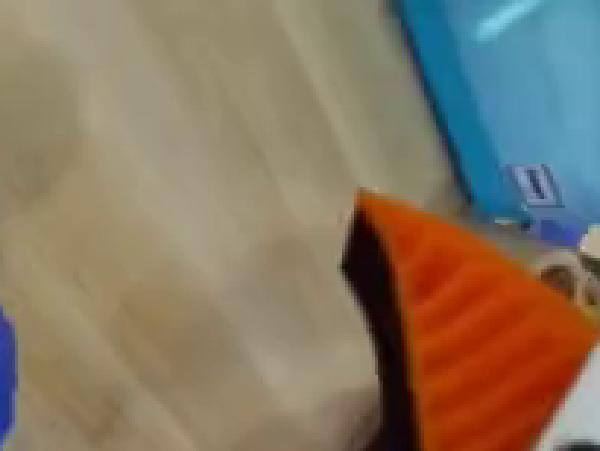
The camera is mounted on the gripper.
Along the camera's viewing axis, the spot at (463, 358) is 17 cm out.
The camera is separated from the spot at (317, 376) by 54 cm.
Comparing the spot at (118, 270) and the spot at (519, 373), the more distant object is the spot at (118, 270).
